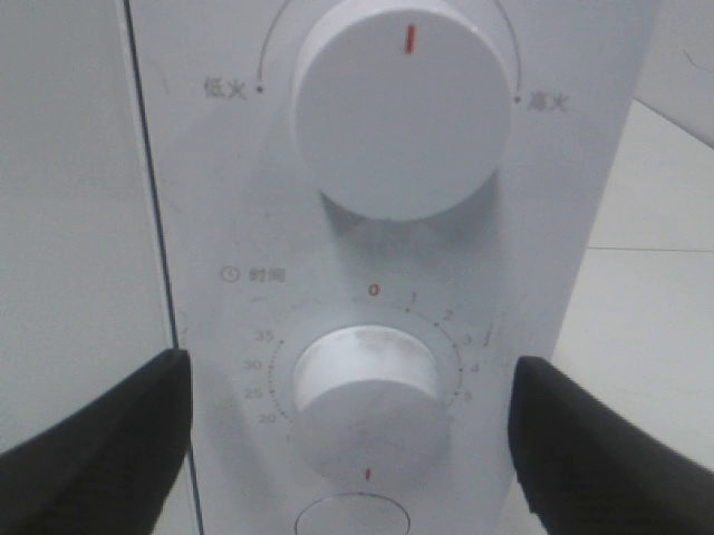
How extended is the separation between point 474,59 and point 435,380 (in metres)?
0.07

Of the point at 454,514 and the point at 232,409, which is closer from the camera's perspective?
the point at 232,409

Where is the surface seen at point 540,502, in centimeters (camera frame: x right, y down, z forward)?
(3.5, 4.9, 10.9)

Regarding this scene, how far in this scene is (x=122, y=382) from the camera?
0.314 ft

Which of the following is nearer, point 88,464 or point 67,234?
point 88,464

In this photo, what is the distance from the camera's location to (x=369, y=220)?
4.64 inches

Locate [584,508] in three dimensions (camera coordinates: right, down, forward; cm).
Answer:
(3.8, 4.4, 9.4)

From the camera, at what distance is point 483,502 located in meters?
0.17

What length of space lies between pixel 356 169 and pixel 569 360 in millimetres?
260

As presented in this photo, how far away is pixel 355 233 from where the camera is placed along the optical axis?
0.12 meters

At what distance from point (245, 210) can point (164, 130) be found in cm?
2.2

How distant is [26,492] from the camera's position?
0.205 ft

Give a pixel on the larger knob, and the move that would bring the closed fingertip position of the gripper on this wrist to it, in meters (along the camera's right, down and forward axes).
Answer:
(402, 112), offset (0.007, -0.053, -0.030)

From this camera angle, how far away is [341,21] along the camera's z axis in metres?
0.09

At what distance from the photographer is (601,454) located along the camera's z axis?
0.295 feet

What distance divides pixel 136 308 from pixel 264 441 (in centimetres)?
5.1

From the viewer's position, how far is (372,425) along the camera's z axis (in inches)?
4.96

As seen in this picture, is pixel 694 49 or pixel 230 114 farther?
pixel 694 49
